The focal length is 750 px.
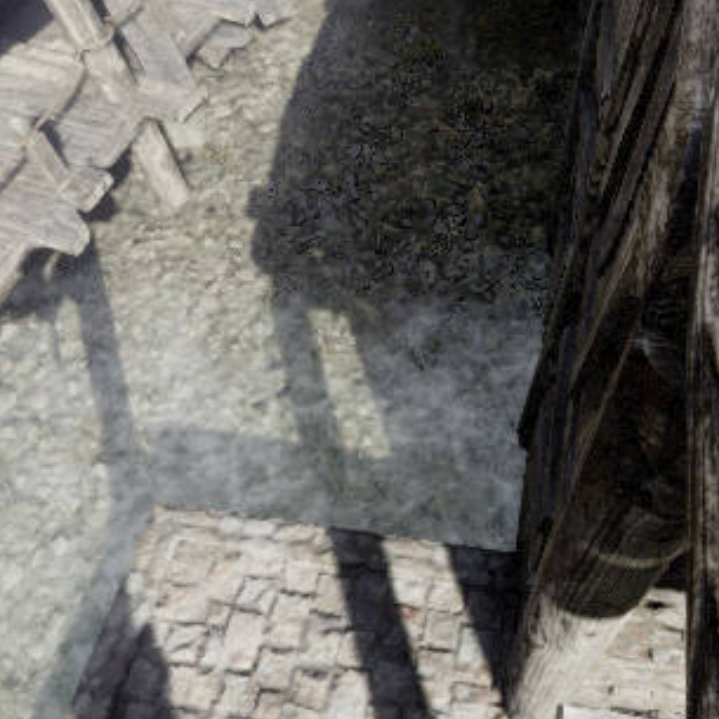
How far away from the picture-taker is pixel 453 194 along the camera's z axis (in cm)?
1024

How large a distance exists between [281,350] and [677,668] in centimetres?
606

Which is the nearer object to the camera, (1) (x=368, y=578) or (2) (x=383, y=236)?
(1) (x=368, y=578)

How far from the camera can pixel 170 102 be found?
31.1 feet

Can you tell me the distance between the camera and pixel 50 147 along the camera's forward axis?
8.75 meters

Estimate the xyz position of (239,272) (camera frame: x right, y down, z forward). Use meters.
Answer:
(-1.47, -1.13, 10.23)

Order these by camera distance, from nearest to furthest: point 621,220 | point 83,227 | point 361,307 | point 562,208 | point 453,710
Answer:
point 621,220 < point 453,710 < point 562,208 < point 83,227 < point 361,307

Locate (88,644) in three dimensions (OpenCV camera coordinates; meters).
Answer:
(-2.68, 2.92, 8.27)

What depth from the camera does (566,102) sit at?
10.7 m

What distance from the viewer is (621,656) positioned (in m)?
4.99

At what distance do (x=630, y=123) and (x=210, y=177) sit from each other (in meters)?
8.13

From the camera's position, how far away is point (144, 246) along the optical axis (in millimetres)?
10721

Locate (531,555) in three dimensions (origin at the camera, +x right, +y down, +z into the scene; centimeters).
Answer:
(131, 147, 551)

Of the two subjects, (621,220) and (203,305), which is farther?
(203,305)

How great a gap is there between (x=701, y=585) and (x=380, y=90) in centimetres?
1086

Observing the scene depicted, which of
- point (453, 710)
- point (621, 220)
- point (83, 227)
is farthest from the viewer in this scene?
point (83, 227)

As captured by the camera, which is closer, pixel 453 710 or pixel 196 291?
pixel 453 710

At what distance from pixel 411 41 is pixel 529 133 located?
94.1 inches

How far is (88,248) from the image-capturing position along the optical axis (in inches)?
427

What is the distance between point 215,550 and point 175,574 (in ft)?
1.26

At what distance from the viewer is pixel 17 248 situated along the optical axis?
8.58m

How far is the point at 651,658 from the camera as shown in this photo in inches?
188

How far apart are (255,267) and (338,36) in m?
4.10
